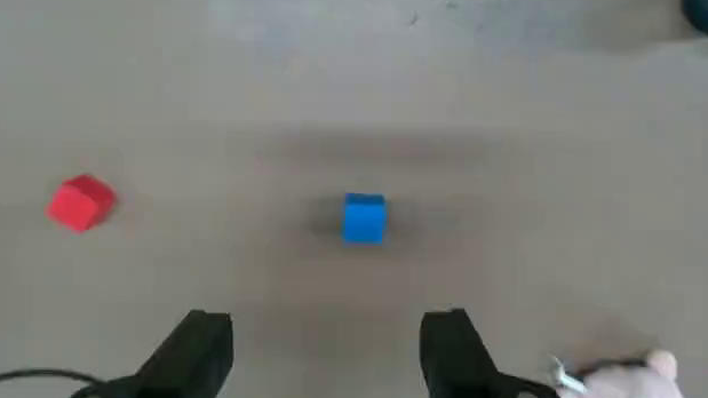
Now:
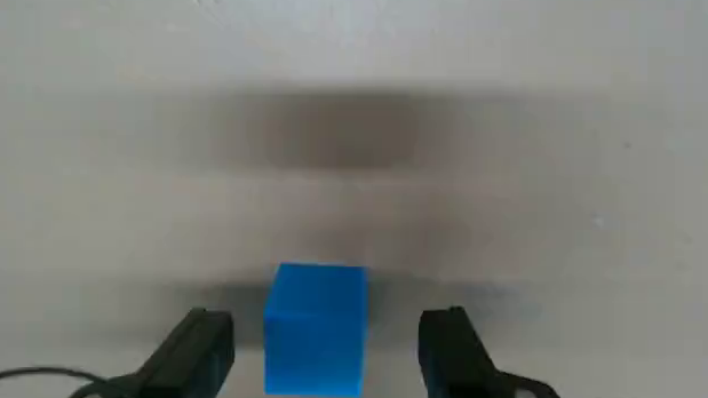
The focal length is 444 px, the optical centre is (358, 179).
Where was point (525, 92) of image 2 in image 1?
[450, 124]
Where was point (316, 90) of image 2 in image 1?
[367, 122]
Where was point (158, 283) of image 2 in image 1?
[295, 202]
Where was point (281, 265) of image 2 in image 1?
[349, 194]
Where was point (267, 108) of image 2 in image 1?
[347, 128]
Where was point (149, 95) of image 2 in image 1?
[300, 122]
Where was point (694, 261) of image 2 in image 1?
[525, 197]
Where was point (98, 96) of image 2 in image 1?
[280, 122]
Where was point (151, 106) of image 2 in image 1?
[301, 127]
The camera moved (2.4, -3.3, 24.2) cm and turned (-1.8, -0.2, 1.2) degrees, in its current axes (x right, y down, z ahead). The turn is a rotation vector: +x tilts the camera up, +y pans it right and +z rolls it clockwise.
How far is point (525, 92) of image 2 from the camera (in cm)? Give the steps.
Match in image 1: (450, 124)
Lens distortion: small
With the camera's turn undone = (450, 124) rotated by (1.8, 0.2, -1.2) degrees = (451, 108)
Shift in x = 451 - 525 = -74 px
Pixels from centre = 451 - 358 = 93 px
Depth = (focal length * move right - pixels from centre * move ahead) / shift = (444 * 2.4 - 93 * 24.2) / (-74) = (1065.6 - 2250.6) / (-74) = -1185 / (-74) = 16.0 cm
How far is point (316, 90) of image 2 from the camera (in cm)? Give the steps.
Match in image 1: (367, 122)
Lens distortion: small
With the camera's turn undone = (367, 122) rotated by (1.8, 0.2, -1.2) degrees = (367, 108)
Shift in x = 367 - 316 = 51 px
Pixels from centre = 367 - 358 = 9 px
Depth = (focal length * move right - pixels from centre * move ahead) / shift = (444 * 2.4 - 9 * 24.2) / 51 = (1065.6 - 217.8) / 51 = 847.8 / 51 = 16.6 cm
